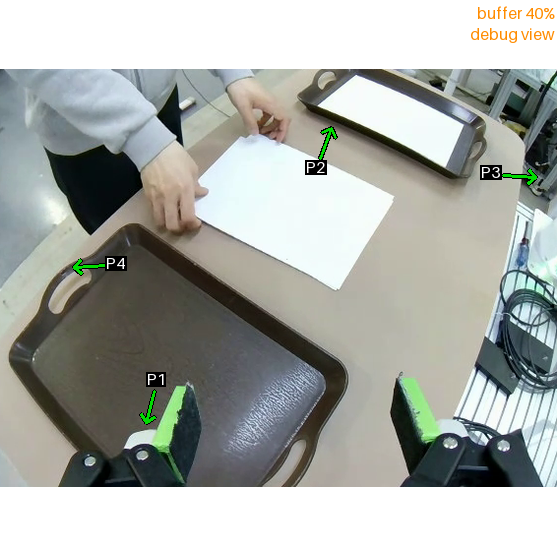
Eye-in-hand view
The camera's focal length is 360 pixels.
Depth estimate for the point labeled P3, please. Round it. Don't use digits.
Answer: One hundred seventy-nine centimetres
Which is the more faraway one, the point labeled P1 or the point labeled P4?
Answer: The point labeled P4
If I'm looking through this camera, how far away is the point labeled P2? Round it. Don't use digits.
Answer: Sixty-seven centimetres
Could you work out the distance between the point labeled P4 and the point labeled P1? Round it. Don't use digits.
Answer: Twenty-four centimetres
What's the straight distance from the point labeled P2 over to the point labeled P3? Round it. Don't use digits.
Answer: One hundred ninety-three centimetres
